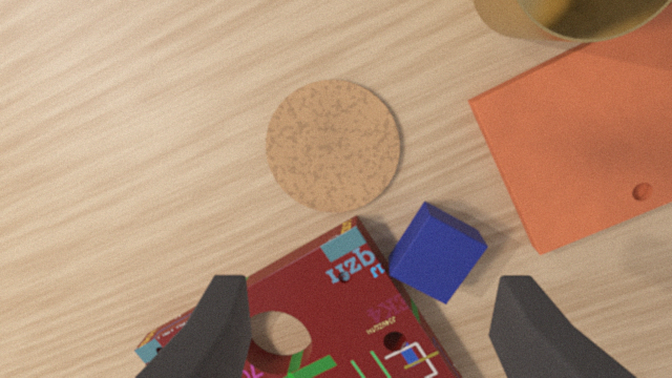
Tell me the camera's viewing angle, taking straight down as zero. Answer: 17 deg
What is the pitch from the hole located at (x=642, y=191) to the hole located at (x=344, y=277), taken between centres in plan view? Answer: 0.193 m
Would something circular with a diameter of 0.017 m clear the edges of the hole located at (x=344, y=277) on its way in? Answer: no
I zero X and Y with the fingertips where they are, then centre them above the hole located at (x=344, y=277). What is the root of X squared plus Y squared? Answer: 0.079 m
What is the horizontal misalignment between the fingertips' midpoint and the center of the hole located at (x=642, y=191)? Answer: 0.168 m
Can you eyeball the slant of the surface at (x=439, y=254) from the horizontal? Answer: 0 deg
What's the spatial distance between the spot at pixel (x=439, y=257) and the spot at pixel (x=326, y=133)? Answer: 0.108 m
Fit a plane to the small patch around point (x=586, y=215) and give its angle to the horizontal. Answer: 0 deg
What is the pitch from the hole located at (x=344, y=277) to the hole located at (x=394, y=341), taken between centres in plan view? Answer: 0.060 m
